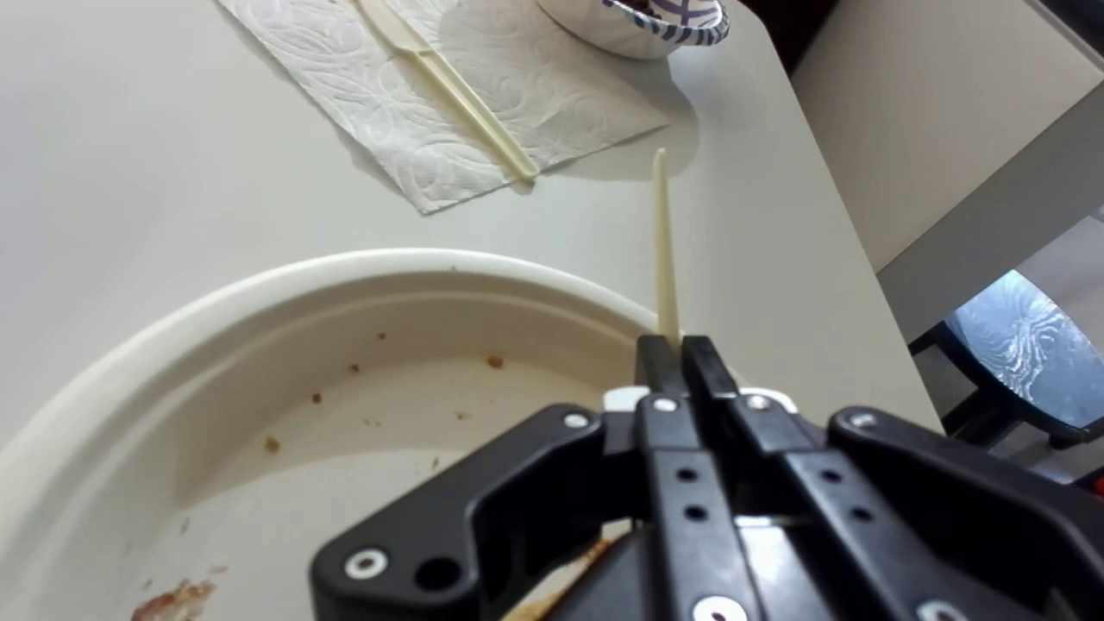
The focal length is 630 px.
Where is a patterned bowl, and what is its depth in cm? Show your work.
Location: (638, 35)
Endpoints: (567, 29), (728, 29)
Size in pixels = 728 − 567 = 161 px
True size ≈ 9.8 cm
Depth = focal length × true size ÷ size in pixels = 630 × 9.8 ÷ 161 = 38.3 cm
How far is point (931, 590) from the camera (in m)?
0.07
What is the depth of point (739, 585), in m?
0.07
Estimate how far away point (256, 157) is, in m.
0.21
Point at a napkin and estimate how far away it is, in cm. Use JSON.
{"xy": [569, 109], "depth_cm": 31.5}
